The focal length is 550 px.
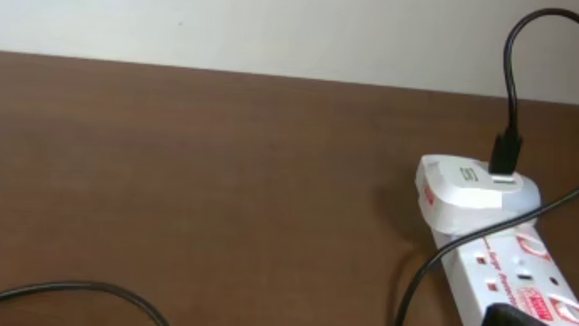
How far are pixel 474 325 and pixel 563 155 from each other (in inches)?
11.57

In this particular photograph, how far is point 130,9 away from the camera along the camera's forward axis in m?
0.584

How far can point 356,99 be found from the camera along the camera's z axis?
0.603 metres

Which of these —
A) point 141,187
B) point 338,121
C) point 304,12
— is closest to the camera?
point 141,187

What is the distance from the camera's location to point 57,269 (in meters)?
0.332

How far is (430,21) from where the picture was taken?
23.80 inches

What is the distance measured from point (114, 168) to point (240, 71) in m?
0.241

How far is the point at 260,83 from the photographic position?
60.8cm

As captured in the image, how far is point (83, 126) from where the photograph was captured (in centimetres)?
48.1

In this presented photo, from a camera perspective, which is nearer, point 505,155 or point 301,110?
point 505,155

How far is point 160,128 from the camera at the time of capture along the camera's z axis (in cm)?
49.6

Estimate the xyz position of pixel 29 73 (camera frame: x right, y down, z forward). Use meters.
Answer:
(-0.286, -0.098, 0.563)

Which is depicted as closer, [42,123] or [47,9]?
[42,123]

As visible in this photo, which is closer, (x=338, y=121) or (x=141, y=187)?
(x=141, y=187)

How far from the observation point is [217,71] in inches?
24.47

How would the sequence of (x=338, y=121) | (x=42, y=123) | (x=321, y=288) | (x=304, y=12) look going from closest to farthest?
1. (x=321, y=288)
2. (x=42, y=123)
3. (x=338, y=121)
4. (x=304, y=12)

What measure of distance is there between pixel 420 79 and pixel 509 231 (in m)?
0.293

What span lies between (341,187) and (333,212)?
37 millimetres

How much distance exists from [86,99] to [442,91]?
0.398 meters

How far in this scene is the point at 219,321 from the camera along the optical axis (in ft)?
1.043

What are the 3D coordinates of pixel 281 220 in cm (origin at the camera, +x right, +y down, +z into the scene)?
(-0.7, 4.2, 40.6)

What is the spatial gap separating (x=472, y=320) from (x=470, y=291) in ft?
0.055

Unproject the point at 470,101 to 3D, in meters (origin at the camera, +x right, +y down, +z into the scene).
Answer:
(0.200, -0.070, 0.635)
